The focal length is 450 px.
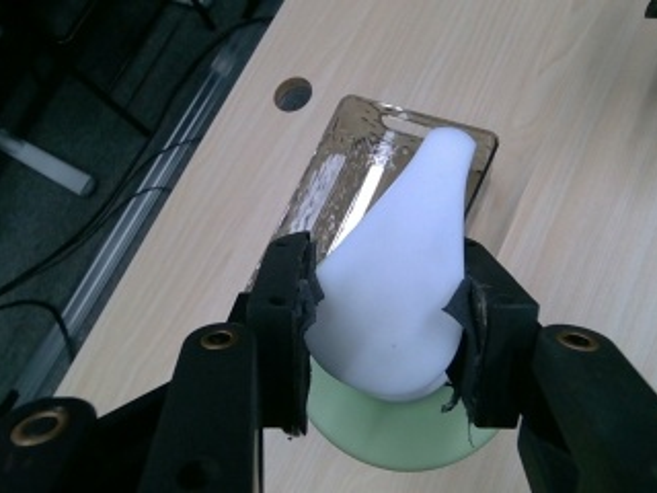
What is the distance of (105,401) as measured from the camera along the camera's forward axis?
19.54 inches

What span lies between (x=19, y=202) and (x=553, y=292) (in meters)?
1.672

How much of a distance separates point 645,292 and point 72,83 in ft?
5.914

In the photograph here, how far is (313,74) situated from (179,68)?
1.100 meters

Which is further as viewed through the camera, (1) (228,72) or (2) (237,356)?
(1) (228,72)

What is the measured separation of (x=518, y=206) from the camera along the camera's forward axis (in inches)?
17.06

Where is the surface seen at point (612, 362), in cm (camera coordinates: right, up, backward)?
(4.2, -1.7, -6.4)

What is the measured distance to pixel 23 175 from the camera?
5.021 feet

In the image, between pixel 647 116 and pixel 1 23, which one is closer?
pixel 647 116

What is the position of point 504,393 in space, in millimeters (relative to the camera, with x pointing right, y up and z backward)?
(32, -27, -81)

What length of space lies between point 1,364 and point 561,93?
5.230 feet

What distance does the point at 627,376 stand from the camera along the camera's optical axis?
61 mm

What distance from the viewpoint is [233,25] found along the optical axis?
4.792 ft

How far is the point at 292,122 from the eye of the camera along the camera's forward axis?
53.5 cm

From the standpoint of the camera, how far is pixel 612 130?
0.431 metres

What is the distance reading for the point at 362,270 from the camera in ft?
0.331

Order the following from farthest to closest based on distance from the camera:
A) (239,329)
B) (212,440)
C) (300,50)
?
1. (300,50)
2. (239,329)
3. (212,440)

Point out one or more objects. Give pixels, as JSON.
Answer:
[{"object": "green bottle shoulder", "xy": [391, 432]}]
